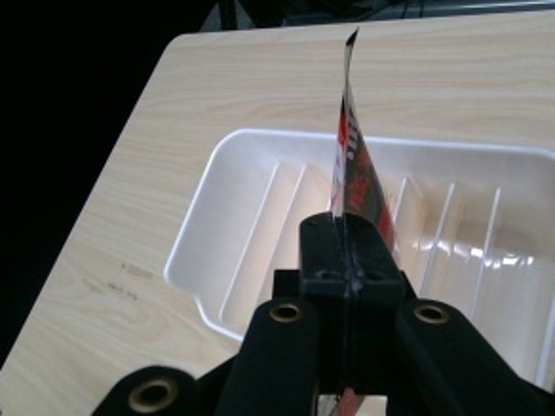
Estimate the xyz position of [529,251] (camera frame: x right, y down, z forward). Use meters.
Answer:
(0.164, 0.029, 0.262)

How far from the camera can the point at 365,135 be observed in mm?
363

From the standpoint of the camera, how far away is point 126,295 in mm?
429

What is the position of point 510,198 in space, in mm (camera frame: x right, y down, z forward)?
(139, -6, 241)

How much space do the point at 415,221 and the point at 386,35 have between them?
208 millimetres

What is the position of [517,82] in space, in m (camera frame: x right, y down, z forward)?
(0.186, -0.097, 0.313)

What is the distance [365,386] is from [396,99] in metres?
0.322

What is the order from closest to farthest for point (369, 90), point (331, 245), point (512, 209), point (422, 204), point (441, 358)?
point (441, 358) < point (331, 245) < point (512, 209) < point (422, 204) < point (369, 90)

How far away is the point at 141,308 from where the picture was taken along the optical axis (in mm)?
413

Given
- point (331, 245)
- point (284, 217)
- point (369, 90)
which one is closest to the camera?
point (331, 245)

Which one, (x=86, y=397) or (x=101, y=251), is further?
(x=101, y=251)

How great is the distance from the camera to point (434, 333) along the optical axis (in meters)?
0.066

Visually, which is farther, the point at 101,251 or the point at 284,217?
the point at 101,251

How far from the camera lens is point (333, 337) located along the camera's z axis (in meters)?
0.080

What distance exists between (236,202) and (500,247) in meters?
0.191

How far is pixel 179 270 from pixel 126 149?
0.288 meters

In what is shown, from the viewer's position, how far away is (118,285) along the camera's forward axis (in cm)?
44.1

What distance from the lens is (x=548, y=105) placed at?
0.295 m

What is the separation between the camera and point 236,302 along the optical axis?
0.947ft

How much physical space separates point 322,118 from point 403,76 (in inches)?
3.23

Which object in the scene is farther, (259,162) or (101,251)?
(101,251)

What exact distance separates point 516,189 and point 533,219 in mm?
34

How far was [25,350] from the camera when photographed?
1.550 feet
